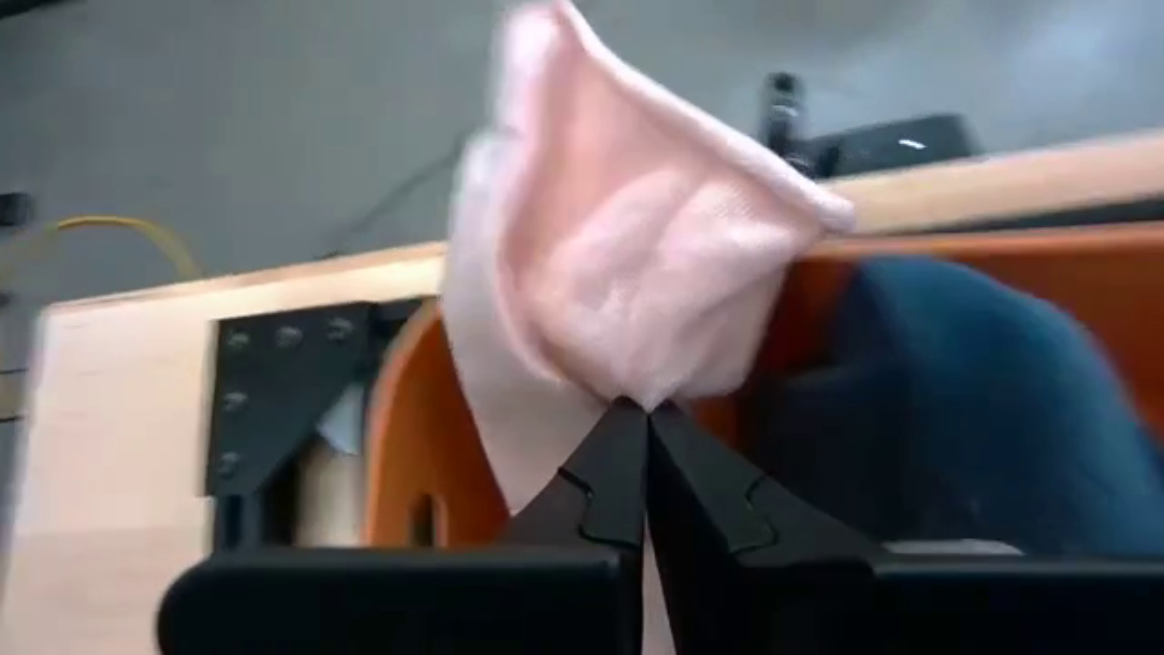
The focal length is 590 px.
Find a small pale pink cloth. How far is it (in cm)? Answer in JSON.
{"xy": [637, 221], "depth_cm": 10.7}
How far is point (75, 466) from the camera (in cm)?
23.6
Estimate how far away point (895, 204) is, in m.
0.191
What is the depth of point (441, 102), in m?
1.324
